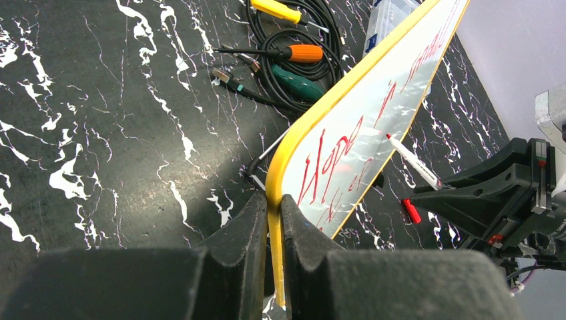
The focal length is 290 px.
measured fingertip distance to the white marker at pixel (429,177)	24 centimetres
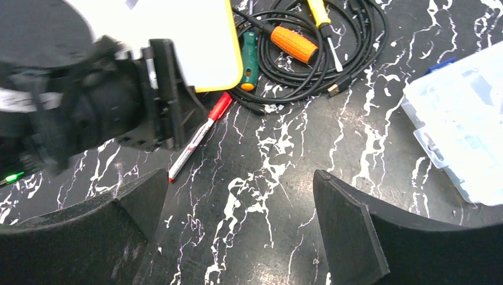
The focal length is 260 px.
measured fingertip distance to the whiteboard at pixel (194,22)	21 centimetres
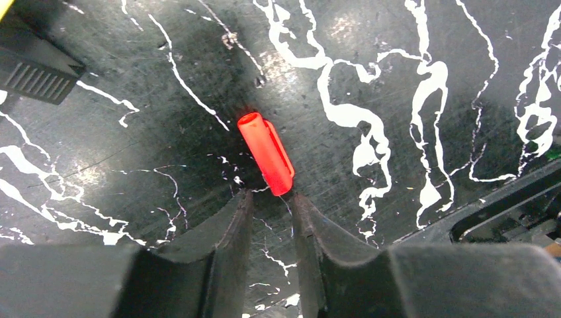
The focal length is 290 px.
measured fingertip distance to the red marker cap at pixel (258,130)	4 centimetres
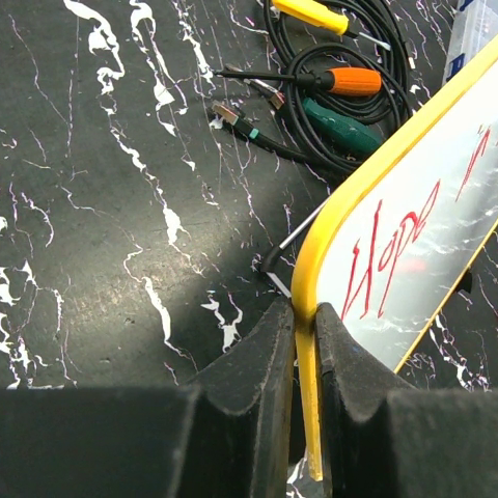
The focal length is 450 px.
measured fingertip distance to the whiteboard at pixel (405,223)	6 centimetres
